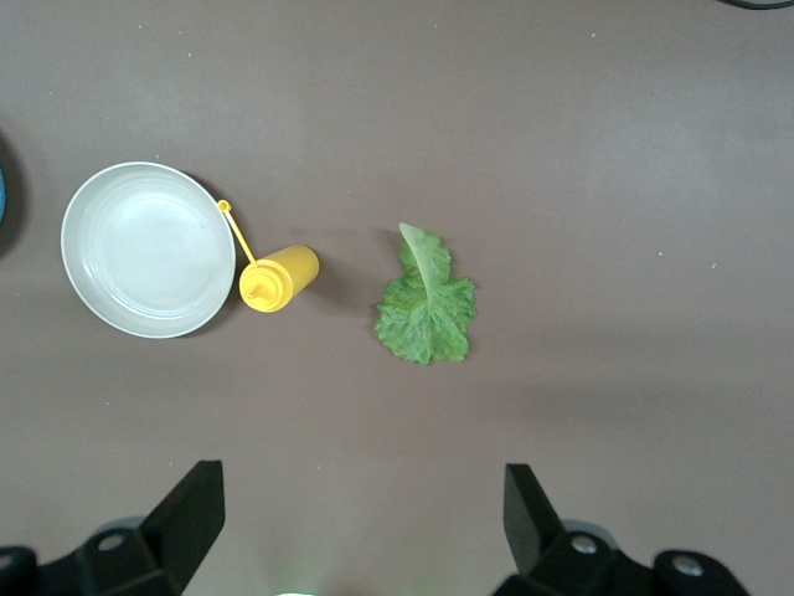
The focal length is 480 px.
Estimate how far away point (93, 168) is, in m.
0.54
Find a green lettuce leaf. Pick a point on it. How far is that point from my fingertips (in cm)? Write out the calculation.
Where the fingertips would meet: pixel (368, 474), depth ≈ 16.4 cm
Green lettuce leaf: pixel (428, 309), depth ≈ 54.5 cm
Forward = object depth − fingertip depth = 54.5 − 16.4 = 38.1 cm
Right of the fingertips ≈ 4.3 cm
Down from the fingertips ≈ -4.9 cm
Total distance = √(forward² + right² + down²) = √(38.1² + 4.3² + (-4.9)²) = 38.7 cm
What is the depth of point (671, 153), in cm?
52.5
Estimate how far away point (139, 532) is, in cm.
11.4
